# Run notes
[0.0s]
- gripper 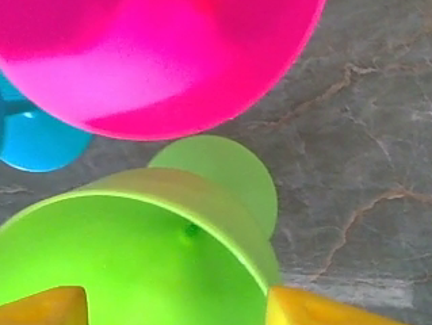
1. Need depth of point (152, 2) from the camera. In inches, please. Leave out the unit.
8.1
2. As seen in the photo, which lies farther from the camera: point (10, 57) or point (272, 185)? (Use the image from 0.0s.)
point (272, 185)
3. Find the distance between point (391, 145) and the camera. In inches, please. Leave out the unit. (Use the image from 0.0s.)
10.7
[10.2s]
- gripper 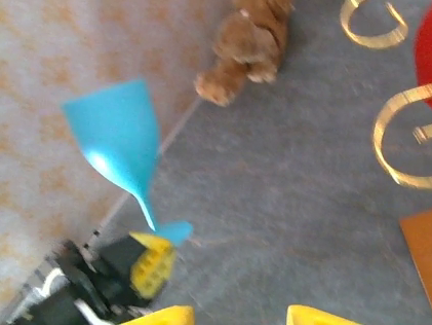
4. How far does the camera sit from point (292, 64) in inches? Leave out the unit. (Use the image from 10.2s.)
29.4
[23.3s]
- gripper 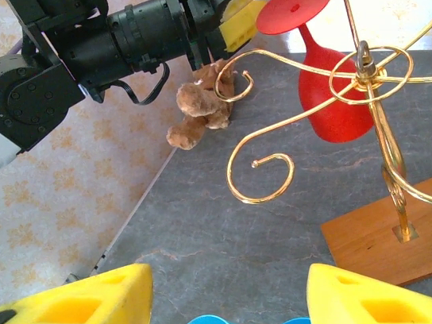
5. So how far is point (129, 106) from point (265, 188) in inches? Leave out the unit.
16.1
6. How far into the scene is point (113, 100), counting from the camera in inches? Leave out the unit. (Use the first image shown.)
5.7
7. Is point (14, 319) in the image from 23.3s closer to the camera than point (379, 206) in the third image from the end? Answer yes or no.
yes
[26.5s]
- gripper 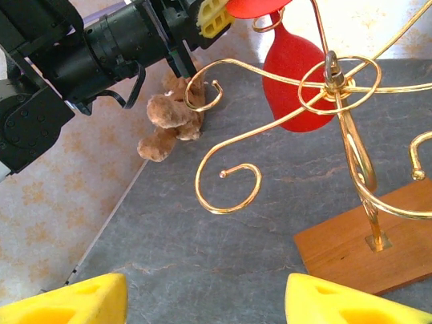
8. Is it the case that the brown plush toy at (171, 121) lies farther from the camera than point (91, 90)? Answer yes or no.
yes
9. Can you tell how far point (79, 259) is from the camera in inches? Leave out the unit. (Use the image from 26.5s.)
29.5
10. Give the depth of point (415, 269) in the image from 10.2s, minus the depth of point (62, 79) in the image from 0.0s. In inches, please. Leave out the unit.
13.3
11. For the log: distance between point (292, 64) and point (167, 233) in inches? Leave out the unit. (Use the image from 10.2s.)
17.9
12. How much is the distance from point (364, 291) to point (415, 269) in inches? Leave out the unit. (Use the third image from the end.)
2.7
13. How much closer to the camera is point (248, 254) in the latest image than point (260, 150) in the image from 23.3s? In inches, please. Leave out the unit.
5.1
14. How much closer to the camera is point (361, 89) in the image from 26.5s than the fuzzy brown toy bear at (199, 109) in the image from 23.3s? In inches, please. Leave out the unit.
17.1
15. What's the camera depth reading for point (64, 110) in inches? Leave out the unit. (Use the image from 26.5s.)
10.9
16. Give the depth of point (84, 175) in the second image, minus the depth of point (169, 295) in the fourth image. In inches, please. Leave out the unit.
8.0
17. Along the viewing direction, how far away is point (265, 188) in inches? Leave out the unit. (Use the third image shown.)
24.0
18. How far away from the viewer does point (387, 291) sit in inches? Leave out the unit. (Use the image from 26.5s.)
16.1
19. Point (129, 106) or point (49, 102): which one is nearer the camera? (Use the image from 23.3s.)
point (49, 102)
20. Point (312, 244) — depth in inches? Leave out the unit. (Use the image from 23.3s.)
19.7
